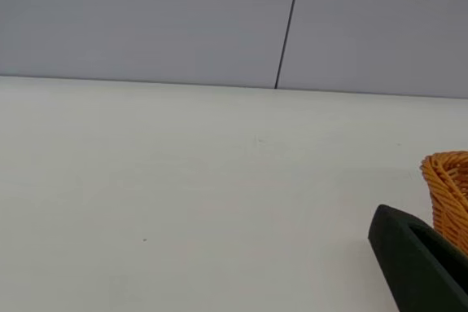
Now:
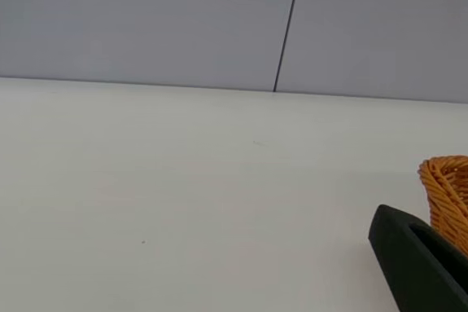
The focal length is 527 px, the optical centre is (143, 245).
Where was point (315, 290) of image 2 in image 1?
[317, 287]
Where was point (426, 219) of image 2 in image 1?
[427, 217]
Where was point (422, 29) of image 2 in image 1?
[423, 25]
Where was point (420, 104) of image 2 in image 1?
[422, 100]
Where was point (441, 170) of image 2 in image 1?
[443, 166]
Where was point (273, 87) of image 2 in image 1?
[275, 84]
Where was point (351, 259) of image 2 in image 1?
[353, 256]
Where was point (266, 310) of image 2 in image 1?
[268, 308]
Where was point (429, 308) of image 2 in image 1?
on the gripper
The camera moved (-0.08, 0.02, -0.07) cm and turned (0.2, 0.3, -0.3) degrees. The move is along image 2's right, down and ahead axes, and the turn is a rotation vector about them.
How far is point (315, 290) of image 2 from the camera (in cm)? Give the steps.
In image 1: (317, 287)
Lens distortion: small
With the camera's turn undone = (317, 287) rotated by (-0.2, -0.3, 0.3) degrees = (314, 290)
Shift in x = 314 - 315 = -1 px, too small to triangulate
Depth by eye: about 42.5 cm
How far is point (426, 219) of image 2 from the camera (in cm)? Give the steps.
In image 1: (427, 217)
Lens distortion: small
With the camera's turn undone = (427, 217) rotated by (-0.2, -0.3, 0.3) degrees = (424, 220)
Shift in x = 424 - 426 = -2 px, too small to triangulate
Depth by eye: about 51.6 cm
